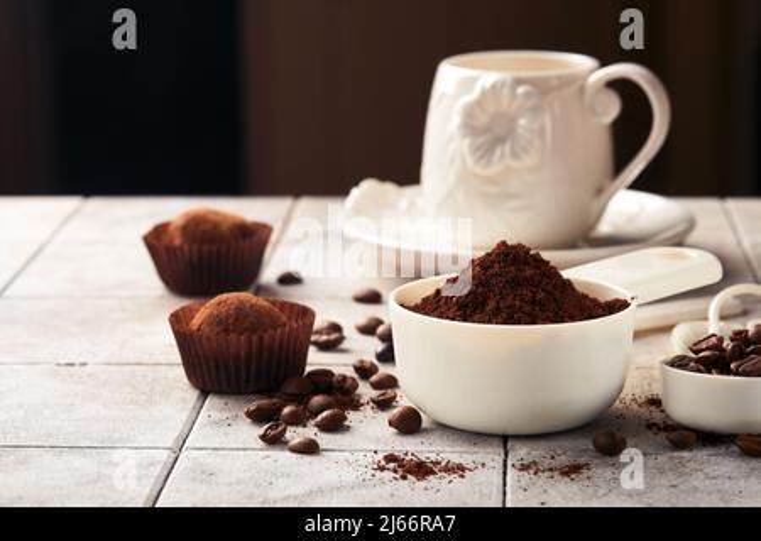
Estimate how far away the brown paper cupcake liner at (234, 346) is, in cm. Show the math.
Edge pixels: (168, 319), (315, 319)
Physical span ≈ 4.6 cm
Apparent span = 315 - 168 = 147 px
Focal length ≈ 2730 px
Distance from the camera = focal length × physical span / apparent span = 2730 × 4.6 / 147 = 85.4 cm
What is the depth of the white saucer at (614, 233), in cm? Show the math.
Edge pixels: (342, 211), (694, 226)
Physical span ≈ 13.1 cm
Apparent span = √((694 - 342)² + (226 - 211)²) = 352 px
Distance from the camera = focal length × physical span / apparent span = 2730 × 13.1 / 352 = 101.6 cm
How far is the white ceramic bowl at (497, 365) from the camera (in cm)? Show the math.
Edge pixels: (393, 346), (632, 353)
Physical span ≈ 7.0 cm
Apparent span = √((632 - 393)² + (353 - 346)²) = 239 px
Distance from the camera = focal length × physical span / apparent span = 2730 × 7.0 / 239 = 80.0 cm
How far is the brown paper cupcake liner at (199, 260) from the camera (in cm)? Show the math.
Edge pixels: (142, 239), (268, 240)
Physical span ≈ 4.5 cm
Apparent span = √((268 - 142)² + (240 - 239)²) = 126 px
Distance from the camera = focal length × physical span / apparent span = 2730 × 4.5 / 126 = 97.5 cm
